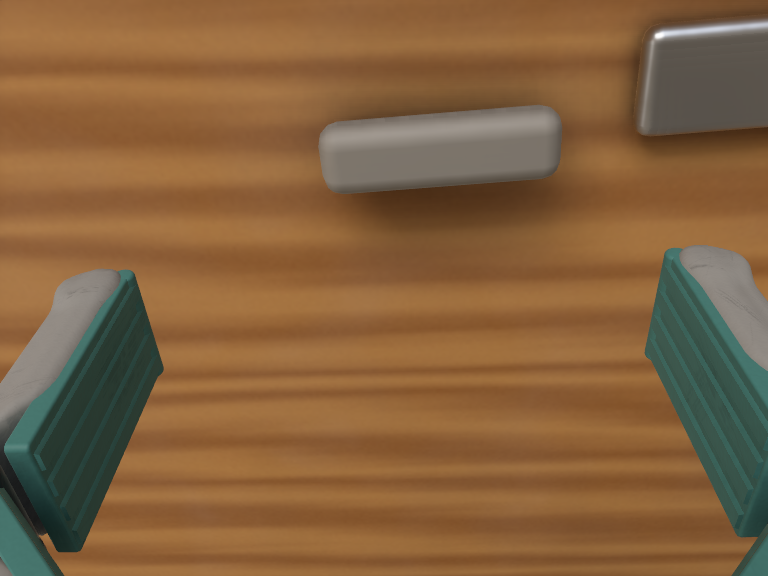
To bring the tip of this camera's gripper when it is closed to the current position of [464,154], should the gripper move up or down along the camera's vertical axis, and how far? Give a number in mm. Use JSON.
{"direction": "up", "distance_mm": 36}

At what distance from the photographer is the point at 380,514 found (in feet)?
0.92

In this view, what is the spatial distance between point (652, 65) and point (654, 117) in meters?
0.01

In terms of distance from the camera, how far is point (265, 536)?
0.29 metres

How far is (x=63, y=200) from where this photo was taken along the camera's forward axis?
20.0cm

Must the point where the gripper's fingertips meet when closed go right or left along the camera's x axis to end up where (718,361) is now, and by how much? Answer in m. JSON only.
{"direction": "right", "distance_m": 0.048}

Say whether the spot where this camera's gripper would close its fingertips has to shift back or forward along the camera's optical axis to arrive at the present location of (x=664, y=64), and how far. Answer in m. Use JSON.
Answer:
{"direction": "forward", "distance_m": 0.032}

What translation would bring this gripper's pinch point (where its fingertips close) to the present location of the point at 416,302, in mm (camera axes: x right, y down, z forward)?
(7, 1, 83)

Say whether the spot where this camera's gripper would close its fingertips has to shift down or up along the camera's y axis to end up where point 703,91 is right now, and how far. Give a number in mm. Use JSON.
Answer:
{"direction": "up", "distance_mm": 52}

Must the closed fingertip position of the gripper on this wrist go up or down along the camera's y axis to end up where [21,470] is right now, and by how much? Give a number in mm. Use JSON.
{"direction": "down", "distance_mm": 21}

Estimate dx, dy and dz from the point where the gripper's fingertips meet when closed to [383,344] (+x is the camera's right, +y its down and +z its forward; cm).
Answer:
(-0.3, 1.4, 9.3)

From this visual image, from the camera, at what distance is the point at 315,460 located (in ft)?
0.86

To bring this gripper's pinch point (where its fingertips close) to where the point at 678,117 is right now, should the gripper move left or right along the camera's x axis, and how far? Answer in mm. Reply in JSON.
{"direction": "right", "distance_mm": 71}

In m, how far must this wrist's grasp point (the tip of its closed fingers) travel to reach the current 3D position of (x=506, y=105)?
0.07

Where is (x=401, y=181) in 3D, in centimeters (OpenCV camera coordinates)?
(0.4, -2.6, 17.6)

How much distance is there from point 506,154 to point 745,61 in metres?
0.06

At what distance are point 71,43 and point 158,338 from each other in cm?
9.4

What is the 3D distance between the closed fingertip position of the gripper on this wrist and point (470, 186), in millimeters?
71

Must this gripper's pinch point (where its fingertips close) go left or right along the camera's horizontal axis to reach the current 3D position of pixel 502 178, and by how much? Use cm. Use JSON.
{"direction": "right", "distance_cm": 2.7}

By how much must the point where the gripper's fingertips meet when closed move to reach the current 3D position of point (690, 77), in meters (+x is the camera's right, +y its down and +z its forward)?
(0.071, -0.055, 0.034)
